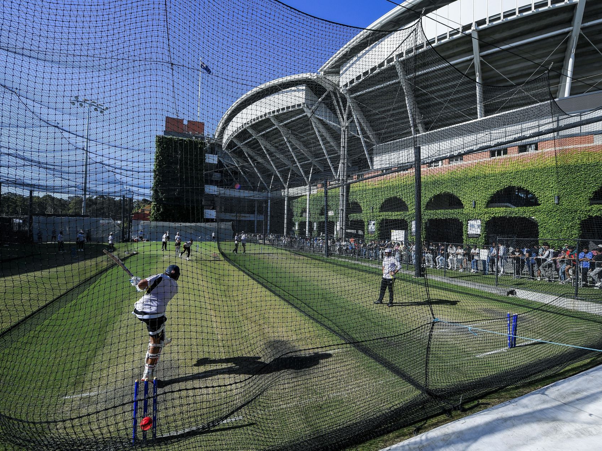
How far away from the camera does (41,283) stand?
10.2 meters

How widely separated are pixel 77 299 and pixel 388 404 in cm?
856

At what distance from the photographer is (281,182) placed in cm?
1295

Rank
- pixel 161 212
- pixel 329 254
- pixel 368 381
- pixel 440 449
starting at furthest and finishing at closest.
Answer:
pixel 329 254 → pixel 161 212 → pixel 368 381 → pixel 440 449

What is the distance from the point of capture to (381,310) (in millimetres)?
7523

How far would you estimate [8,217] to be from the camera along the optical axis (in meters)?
14.4

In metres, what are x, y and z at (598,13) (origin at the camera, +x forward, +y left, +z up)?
(15.64, -15.05, 10.74)

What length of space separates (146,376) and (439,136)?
10341 millimetres

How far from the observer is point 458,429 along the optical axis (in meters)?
2.93

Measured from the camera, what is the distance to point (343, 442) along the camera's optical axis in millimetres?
2799

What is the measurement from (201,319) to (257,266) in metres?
8.63

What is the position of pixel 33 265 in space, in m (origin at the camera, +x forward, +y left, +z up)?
(12.81, 11.09, -1.66)

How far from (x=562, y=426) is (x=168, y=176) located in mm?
6313

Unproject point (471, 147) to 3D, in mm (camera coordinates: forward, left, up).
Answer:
(9847, -5435, 2491)

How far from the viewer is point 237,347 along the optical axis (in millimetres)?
5403

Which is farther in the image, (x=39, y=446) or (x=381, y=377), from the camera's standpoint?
(x=381, y=377)

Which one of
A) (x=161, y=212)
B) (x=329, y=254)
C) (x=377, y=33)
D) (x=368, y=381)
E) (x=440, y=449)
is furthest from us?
(x=329, y=254)

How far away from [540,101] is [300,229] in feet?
65.2

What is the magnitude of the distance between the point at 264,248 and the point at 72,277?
9.62 metres

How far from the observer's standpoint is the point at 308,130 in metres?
20.3

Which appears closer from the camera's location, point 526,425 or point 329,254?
point 526,425

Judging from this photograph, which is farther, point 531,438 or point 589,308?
point 589,308

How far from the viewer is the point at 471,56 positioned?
17205mm
